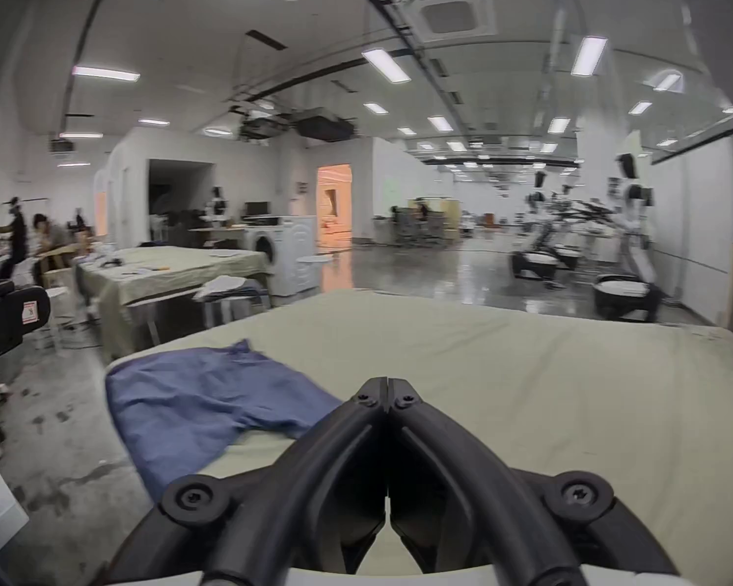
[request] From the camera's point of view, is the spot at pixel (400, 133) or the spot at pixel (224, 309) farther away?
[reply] spot at pixel (400, 133)
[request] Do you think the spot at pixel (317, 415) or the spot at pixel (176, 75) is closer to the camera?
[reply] spot at pixel (317, 415)
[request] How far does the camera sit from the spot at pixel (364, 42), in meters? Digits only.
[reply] 4.80
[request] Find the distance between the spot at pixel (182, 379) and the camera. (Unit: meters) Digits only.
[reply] 0.54
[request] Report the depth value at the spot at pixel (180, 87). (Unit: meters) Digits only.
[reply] 5.45
